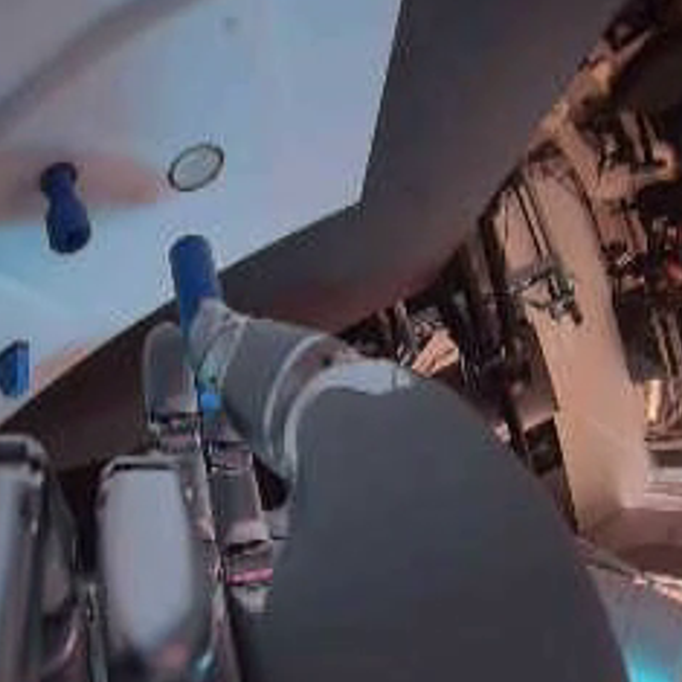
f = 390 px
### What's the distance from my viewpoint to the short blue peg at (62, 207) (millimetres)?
Roughly 98 millimetres from the viewpoint.

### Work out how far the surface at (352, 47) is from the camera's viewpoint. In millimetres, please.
136 millimetres.

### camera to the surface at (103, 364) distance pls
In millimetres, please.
Estimated at 252 millimetres.

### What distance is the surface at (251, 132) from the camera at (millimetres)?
Its depth is about 146 millimetres.

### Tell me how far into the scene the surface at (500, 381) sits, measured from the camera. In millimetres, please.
Close to 598 millimetres.

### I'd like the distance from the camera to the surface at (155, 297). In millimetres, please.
219 millimetres or so.

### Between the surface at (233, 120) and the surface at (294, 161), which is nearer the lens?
The surface at (233, 120) is closer.

